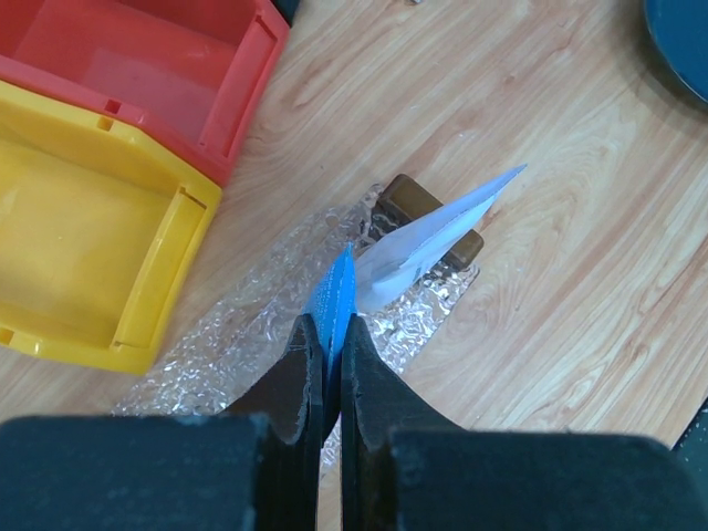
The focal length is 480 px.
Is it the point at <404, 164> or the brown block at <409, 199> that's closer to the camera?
Depth-wise, of the point at <404, 164> and the brown block at <409, 199>, the nearer is the brown block at <409, 199>.
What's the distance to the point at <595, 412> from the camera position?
The depth at the point at <595, 412> is 33.2 centimetres.
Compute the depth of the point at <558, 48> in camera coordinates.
The distance between the lens and the point at <558, 48> is 38.4 centimetres.
